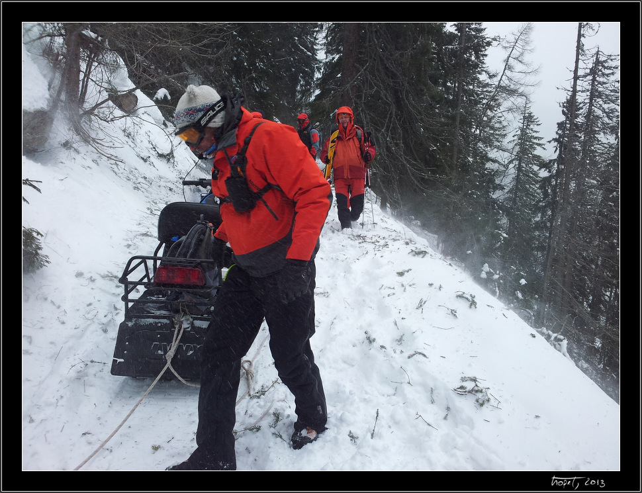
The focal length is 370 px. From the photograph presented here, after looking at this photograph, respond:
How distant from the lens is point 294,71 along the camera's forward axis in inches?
689

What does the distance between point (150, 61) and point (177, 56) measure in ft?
2.86

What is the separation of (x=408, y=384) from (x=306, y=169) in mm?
1957

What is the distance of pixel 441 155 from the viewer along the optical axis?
476 inches

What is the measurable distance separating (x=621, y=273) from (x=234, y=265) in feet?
10.3

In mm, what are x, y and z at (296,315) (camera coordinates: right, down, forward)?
(-142, 404, 2174)

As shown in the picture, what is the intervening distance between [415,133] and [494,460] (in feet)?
35.1

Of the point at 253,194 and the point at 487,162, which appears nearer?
the point at 253,194

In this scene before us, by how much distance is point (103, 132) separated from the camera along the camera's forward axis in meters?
7.04

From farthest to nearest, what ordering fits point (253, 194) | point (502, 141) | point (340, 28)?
point (502, 141) > point (340, 28) > point (253, 194)

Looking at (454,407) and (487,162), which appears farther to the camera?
(487,162)

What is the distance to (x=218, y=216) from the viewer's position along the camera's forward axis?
3.72 metres

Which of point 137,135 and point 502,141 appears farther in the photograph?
point 502,141

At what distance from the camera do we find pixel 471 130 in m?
17.8

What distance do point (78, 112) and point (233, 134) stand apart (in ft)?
20.6

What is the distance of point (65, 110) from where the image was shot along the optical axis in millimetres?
6480

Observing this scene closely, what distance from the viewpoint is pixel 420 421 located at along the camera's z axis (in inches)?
102

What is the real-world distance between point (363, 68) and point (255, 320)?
9359mm

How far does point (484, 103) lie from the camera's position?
1836 cm

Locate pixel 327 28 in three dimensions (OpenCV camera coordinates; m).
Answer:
(0.20, -6.93, 11.80)

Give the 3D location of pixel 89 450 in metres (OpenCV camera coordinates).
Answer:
(-1.55, 1.37, 2.49)

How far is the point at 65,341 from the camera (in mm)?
3279

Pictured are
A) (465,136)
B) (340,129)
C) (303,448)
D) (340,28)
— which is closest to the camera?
(303,448)
